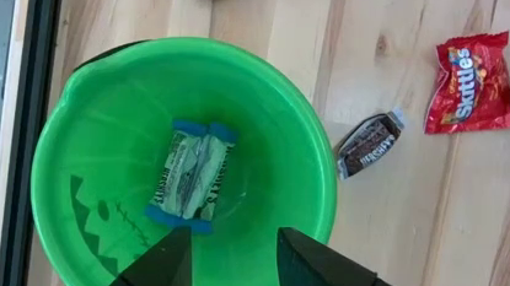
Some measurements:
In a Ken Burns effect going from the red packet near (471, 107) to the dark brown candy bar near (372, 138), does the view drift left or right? left
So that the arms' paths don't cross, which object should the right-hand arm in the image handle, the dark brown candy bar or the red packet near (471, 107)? the red packet
